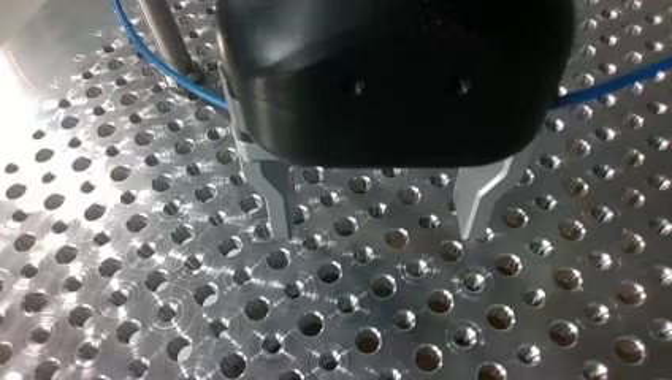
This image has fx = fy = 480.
**what depth is the post at pixel x=167, y=37 at
I need it in centimeters.**
21 cm

**Tell me how far into the scene pixel x=81, y=125 sits, measured from the camera. I need it in centimeters.**
22 cm

**Please estimate how far the post at pixel x=167, y=37 lies from pixel x=558, y=325. I need it in centimeters.**
19 cm

**Say which is more distant from the camera: pixel x=528, y=352 or pixel x=75, y=179.**
Pixel x=75, y=179

**Determine whether pixel x=558, y=325 is located at a distance greater than 10 cm from the camera. True or false?**
True

**I'd like the distance from the camera to pixel x=65, y=190. I need it in centimeters.**
20 cm

